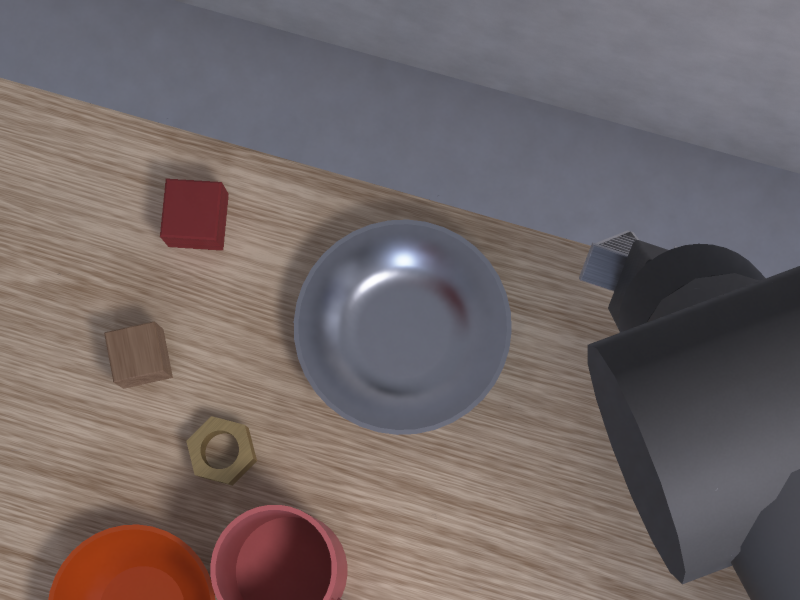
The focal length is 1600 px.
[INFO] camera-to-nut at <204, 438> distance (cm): 101.3
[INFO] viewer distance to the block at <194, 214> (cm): 102.5
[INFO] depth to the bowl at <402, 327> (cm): 103.7
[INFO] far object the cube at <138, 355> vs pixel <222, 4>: pixel <222, 4>
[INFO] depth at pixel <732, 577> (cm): 100.5
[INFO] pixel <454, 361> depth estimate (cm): 103.2
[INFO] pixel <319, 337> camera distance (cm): 102.5
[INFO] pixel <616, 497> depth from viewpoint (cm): 101.7
